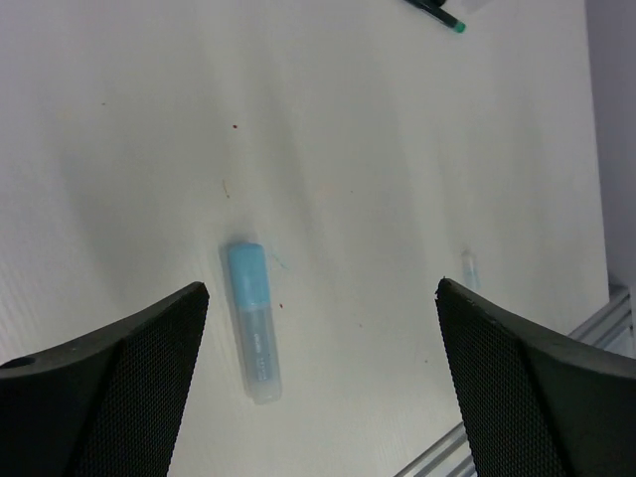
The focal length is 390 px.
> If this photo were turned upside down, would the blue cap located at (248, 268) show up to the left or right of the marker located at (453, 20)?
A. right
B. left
A.
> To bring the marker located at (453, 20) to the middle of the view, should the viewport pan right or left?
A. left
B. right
B.
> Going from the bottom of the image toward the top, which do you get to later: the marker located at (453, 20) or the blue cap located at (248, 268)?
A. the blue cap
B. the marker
B.
